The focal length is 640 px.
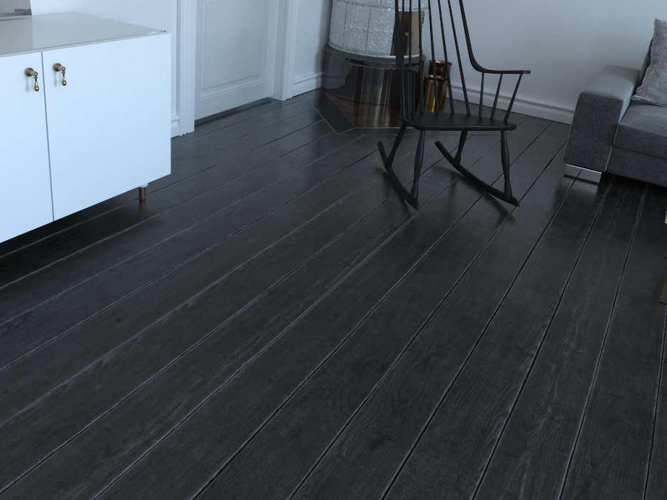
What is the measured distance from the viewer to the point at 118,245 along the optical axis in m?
2.40

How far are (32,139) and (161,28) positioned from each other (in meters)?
1.33

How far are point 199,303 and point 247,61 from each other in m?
2.30

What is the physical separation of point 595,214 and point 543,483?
5.90 feet

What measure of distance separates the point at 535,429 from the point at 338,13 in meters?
3.38

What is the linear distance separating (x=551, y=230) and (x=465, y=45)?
7.42 feet

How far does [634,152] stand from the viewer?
330 centimetres

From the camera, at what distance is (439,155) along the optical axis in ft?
11.9

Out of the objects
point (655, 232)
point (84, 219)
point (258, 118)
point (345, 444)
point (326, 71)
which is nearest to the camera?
point (345, 444)

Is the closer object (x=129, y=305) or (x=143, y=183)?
(x=129, y=305)

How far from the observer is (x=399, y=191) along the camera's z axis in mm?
3079

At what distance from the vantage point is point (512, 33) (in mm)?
4431

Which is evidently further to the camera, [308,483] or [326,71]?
[326,71]

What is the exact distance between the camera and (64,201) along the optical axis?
228 cm

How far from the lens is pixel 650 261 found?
8.89 ft

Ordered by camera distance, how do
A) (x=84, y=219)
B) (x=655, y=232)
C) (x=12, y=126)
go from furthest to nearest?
(x=655, y=232)
(x=84, y=219)
(x=12, y=126)

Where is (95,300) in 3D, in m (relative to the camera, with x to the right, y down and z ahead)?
(-0.77, 0.16, 2.08)

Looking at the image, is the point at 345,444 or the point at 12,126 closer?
the point at 345,444

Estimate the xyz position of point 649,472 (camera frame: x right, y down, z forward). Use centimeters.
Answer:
(78, 55, 169)

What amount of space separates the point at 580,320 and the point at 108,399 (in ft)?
5.08

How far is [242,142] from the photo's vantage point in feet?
11.5

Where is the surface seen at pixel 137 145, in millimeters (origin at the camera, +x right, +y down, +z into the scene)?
(-783, -415, 2499)

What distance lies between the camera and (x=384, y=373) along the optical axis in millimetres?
1913
